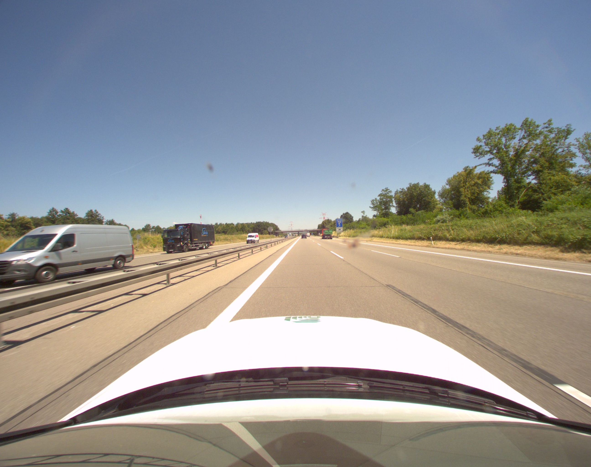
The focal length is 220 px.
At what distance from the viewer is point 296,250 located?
20.8m

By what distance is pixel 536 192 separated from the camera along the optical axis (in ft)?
113

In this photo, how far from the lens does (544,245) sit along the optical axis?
46.5 feet

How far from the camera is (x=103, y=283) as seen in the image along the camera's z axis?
4.58 m

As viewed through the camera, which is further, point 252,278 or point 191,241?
point 191,241

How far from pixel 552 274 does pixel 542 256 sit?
7124 mm

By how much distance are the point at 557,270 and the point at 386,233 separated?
116 ft

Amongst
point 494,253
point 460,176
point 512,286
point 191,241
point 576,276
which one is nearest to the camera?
point 512,286

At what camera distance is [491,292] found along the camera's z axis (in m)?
5.50

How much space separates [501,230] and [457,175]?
43.5m

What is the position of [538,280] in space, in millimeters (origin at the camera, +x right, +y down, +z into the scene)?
(7371, 1473, 6817)

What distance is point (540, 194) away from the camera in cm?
3321

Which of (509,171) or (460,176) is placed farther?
(460,176)

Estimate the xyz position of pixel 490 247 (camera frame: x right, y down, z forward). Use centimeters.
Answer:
(1504, 117, 1743)

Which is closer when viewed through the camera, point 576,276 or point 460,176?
point 576,276

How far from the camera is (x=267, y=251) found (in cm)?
2108

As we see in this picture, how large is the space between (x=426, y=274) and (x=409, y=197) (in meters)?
76.5

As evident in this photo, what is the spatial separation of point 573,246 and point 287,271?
1654 centimetres

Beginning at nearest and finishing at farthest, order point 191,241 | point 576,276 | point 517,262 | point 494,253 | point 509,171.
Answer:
point 576,276 → point 517,262 → point 494,253 → point 191,241 → point 509,171

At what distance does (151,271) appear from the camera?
5.93 meters

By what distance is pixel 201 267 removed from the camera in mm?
11098

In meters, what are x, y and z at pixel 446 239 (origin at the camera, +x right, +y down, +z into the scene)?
(16.19, 0.75, 24.35)

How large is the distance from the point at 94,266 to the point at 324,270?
12005mm
